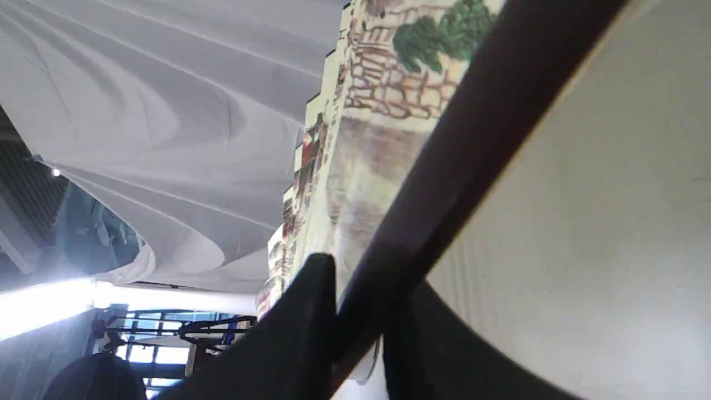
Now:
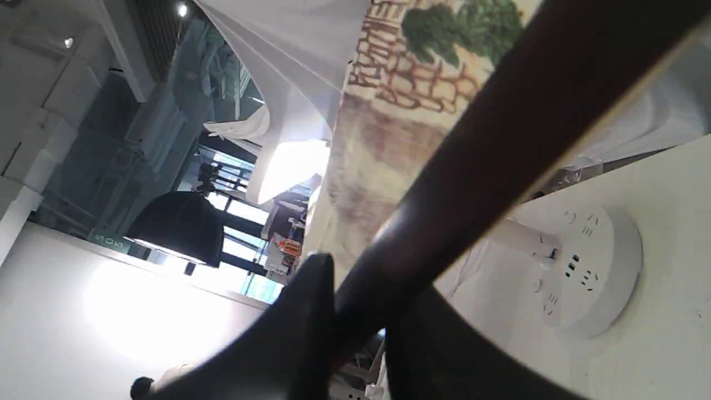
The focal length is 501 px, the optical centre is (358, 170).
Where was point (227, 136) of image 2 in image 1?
[119, 283]
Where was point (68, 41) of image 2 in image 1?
out of view
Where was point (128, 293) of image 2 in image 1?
out of view
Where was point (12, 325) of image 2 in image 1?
out of view
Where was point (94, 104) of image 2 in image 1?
out of view
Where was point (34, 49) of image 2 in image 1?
out of view
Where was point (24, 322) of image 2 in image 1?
out of view
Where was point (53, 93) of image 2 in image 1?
out of view
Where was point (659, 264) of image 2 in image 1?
hidden
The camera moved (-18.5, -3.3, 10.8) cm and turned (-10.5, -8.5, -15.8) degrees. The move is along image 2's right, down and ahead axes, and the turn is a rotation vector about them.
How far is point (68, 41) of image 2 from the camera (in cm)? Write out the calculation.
Match in image 1: out of view, so can't triangulate
Depth ≈ 405.6 cm
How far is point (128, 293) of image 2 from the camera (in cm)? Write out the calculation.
Match in image 1: out of view, so can't triangulate
Depth ≈ 374.2 cm
